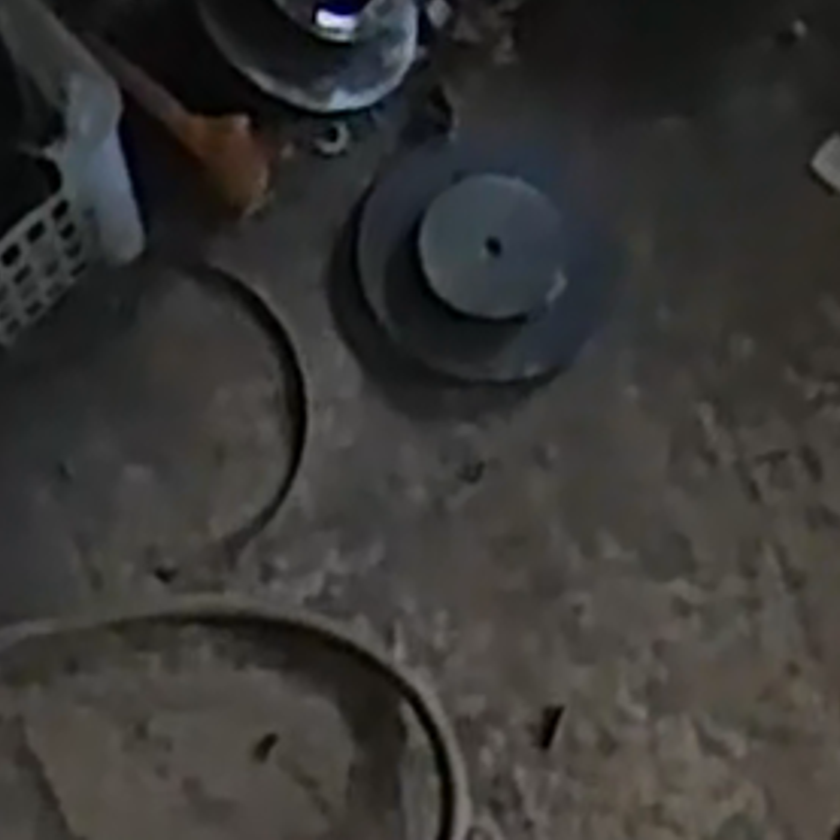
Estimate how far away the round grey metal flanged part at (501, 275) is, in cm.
125.4
